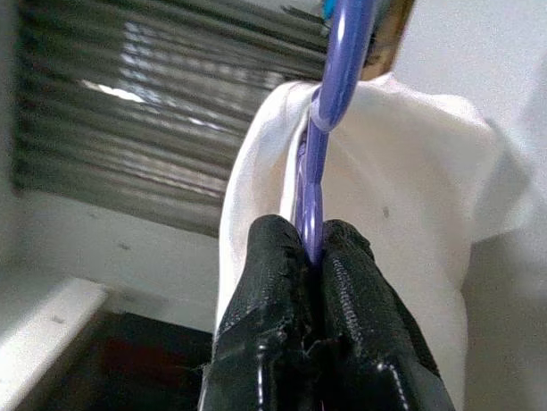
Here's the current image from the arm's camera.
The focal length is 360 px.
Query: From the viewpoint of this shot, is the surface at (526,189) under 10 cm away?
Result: no
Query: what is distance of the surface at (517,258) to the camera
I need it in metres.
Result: approximately 0.239 m
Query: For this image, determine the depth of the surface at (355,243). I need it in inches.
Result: approximately 3.2 in
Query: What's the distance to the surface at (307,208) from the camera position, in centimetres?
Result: approximately 8.9 cm
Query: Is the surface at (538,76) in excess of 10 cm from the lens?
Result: yes
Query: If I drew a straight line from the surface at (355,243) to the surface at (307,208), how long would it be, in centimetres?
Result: approximately 1.5 cm
